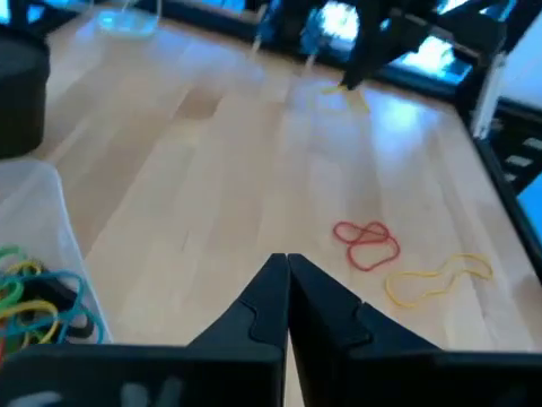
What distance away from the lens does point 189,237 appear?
34.0 centimetres

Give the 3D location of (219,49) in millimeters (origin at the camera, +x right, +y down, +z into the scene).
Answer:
(-94, -279, 658)

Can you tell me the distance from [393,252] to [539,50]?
0.586 meters

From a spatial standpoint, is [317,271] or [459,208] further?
[459,208]

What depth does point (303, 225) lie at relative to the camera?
1.297 ft

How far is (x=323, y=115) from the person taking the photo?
0.579 metres

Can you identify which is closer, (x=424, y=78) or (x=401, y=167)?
(x=401, y=167)

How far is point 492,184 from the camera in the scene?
22.36 inches

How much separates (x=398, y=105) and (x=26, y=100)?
58.8cm

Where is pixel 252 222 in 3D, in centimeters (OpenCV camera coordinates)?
(-2.0, 1.9, 37.9)

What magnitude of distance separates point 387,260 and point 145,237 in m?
0.248

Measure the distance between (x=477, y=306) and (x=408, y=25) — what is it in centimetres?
28.2

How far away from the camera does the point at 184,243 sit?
1.096 feet

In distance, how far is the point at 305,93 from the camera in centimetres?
62.0

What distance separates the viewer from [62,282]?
271mm

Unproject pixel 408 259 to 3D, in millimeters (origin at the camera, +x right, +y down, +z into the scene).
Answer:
(146, 60, 403)

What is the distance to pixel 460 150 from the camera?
61.8cm

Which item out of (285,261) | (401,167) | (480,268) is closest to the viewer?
(285,261)

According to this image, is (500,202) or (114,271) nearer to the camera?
(114,271)

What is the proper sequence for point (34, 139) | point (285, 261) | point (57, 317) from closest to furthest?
point (285, 261), point (57, 317), point (34, 139)

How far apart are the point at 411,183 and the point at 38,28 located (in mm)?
589

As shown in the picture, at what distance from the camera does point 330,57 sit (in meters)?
0.716

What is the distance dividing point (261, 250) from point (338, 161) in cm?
20.4
